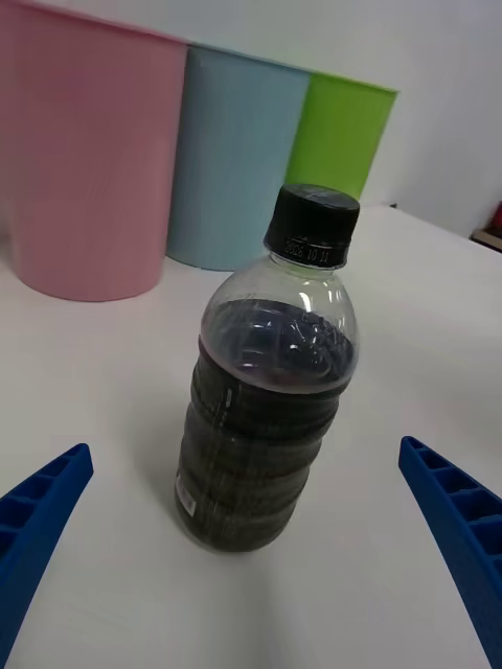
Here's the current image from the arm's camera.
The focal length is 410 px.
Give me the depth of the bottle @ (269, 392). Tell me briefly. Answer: 15.4 cm, roughly.
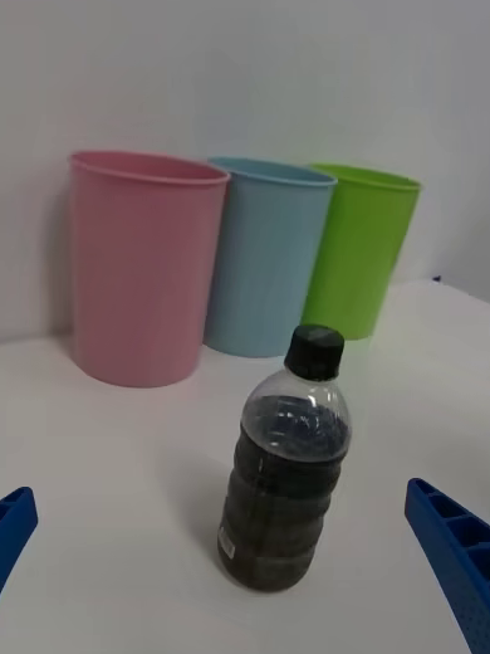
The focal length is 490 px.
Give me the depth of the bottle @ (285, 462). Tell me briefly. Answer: 28.2 cm, roughly.
